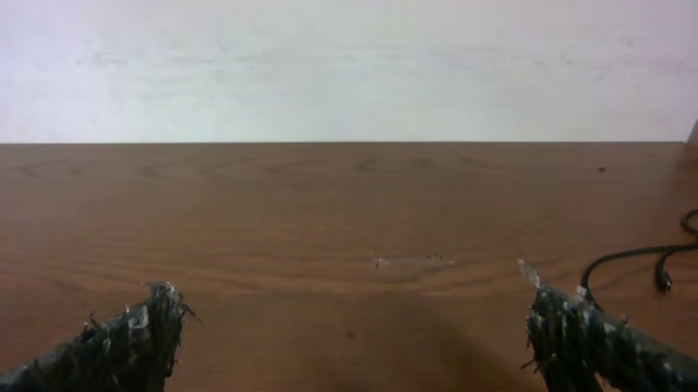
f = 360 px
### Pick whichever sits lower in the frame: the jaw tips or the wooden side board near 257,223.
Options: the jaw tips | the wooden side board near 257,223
the jaw tips

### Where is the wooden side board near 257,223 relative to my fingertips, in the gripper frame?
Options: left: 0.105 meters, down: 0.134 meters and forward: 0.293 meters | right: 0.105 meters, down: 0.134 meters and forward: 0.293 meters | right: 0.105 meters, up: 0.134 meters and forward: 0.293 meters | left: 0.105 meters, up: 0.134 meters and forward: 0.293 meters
left: 0.105 meters, down: 0.134 meters and forward: 0.293 meters

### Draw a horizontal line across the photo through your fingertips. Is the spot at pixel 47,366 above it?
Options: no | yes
no

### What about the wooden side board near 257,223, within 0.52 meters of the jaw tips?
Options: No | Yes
Yes

